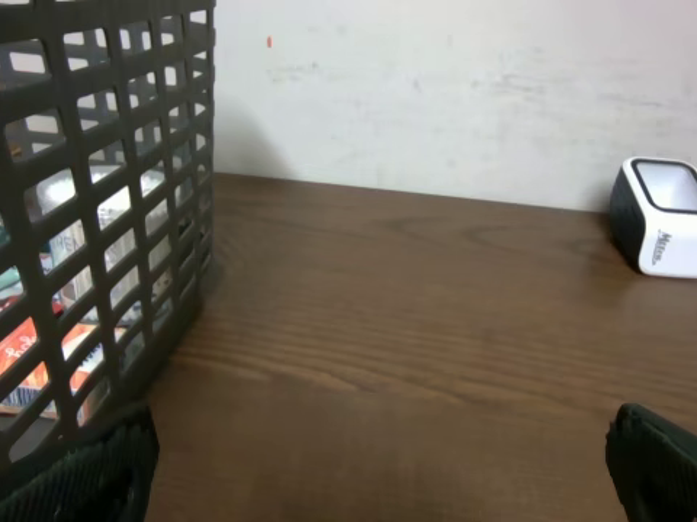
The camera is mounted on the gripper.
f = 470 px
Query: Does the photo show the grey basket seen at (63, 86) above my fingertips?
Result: yes
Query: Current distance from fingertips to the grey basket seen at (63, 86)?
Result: 169 mm
